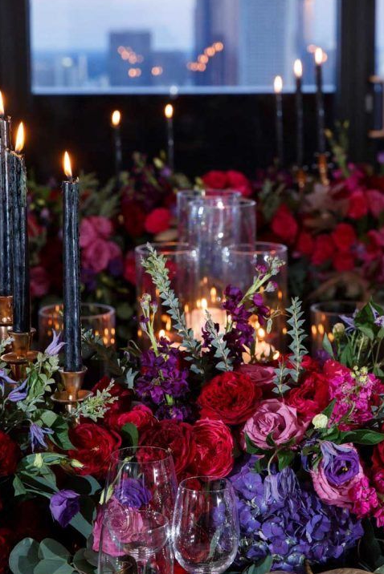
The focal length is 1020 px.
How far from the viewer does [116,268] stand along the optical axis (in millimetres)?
2081

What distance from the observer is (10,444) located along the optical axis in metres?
1.04

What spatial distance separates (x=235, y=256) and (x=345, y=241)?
0.72 meters

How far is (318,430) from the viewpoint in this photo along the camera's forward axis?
104 centimetres

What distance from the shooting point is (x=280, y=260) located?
117 centimetres

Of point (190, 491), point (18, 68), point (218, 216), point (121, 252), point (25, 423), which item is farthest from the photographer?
point (18, 68)

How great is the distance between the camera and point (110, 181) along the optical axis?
7.75 feet

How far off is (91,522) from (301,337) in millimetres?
291

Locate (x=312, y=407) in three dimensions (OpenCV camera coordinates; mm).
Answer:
(123, 124, 1049)

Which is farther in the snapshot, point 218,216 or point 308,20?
point 308,20

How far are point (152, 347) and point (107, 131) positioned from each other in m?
3.39

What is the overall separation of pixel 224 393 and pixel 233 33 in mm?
3594

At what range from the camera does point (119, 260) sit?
208 centimetres

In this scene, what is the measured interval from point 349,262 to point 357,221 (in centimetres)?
10

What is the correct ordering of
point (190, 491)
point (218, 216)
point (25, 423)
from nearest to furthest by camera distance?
1. point (190, 491)
2. point (25, 423)
3. point (218, 216)

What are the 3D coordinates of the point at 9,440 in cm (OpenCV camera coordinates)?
(-18, 16, 104)

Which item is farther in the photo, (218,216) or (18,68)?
(18,68)

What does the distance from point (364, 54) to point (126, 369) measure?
3.53 meters

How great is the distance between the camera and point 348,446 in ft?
3.34

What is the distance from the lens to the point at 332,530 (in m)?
1.03

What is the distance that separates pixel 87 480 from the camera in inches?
41.3

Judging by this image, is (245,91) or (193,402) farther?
(245,91)

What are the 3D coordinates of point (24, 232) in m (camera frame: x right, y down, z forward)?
(-0.19, -0.06, 1.14)
